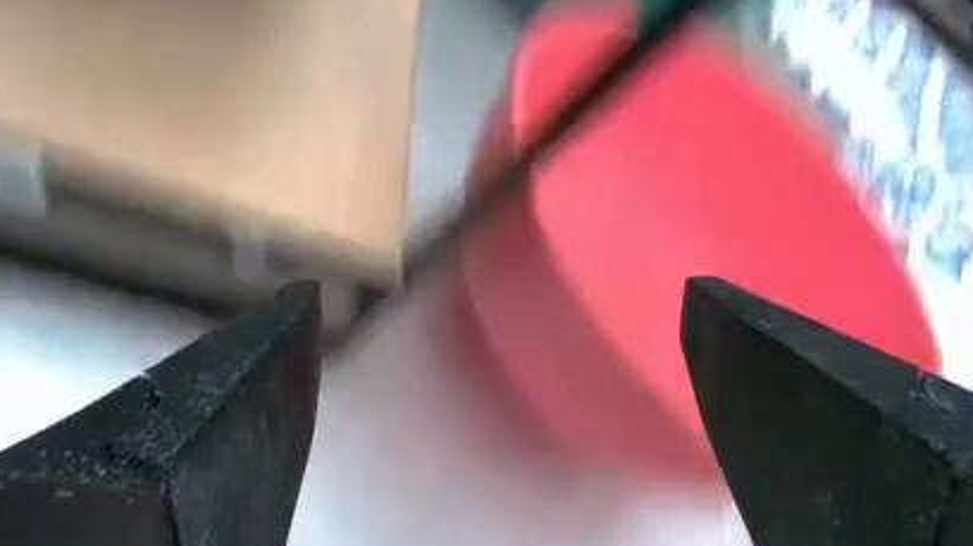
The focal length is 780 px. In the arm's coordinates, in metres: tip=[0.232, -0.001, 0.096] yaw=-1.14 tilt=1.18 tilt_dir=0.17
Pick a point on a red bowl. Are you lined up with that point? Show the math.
Red bowl: pixel (690, 242)
Spot straight below the gripper: (242, 528)
Offset right in the image ≈ 0.132 m
Offset up in the image ≈ 0.110 m
Image right, in the arm's axes = (cos(yaw), sin(yaw)) = (cos(-1.14), sin(-1.14)) = (0.418, -0.909)
Image up, in the arm's axes = (-sin(yaw), cos(yaw)) = (0.909, 0.418)
Move = offset right × image right + offset up × image up = 0.132 × (0.418, -0.909) + 0.110 × (0.909, 0.418) = (0.155, -0.074) m
New position = tip + move = (0.232, -0.001) + (0.155, -0.074) = (0.387, -0.075) m
Distance to move = √(0.155² + (-0.074)²) = 0.172 m
Lined up (within 0.02 m)? 0.172 ≥ 0.02, so no
